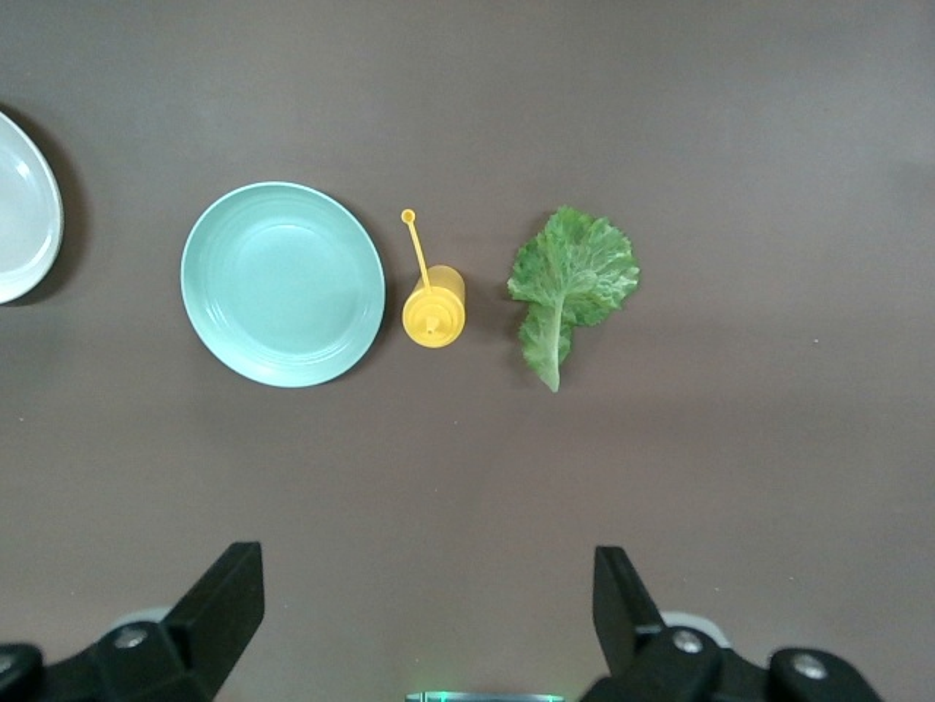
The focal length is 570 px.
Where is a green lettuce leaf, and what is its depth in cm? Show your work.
Pixel: (576, 271)
Opposite edges: (520, 343), (611, 227)
Span in the image = √((611 − 520)² + (343 − 227)²) = 147 px
True span ≈ 14.2 cm
Depth = focal length × true span / span in the image = 570 × 14.2 / 147 = 55.1 cm
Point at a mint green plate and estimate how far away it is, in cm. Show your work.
Pixel: (284, 288)
Opposite edges: (283, 183), (283, 386)
Span in the image = 386 − 183 = 203 px
True span ≈ 19.9 cm
Depth = focal length × true span / span in the image = 570 × 19.9 / 203 = 55.9 cm
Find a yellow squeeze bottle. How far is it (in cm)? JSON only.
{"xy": [433, 310], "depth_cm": 42.1}
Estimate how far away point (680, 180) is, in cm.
53.7
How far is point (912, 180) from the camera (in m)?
0.534
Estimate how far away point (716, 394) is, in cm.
59.1
